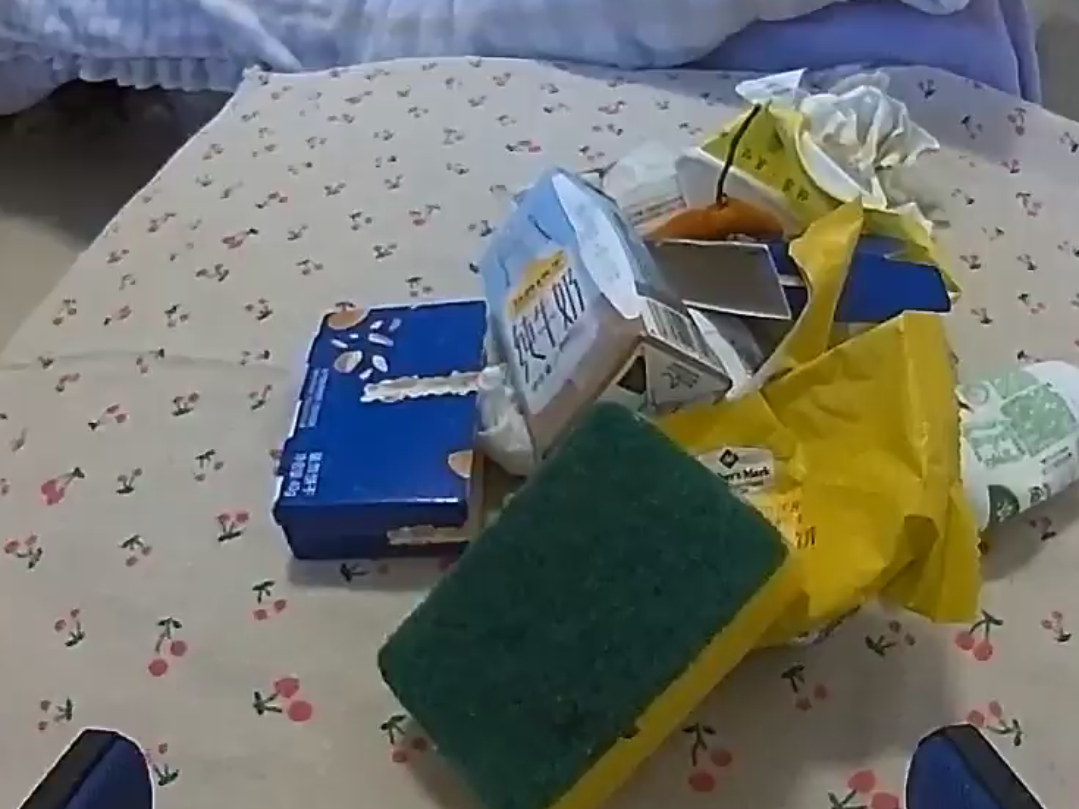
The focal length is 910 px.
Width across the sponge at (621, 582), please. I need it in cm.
6.0 cm
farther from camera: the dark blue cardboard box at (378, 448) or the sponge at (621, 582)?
the dark blue cardboard box
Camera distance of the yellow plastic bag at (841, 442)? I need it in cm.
21.1 cm
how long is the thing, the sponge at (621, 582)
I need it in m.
0.085 m
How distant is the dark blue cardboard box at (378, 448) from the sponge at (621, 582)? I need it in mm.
100 mm
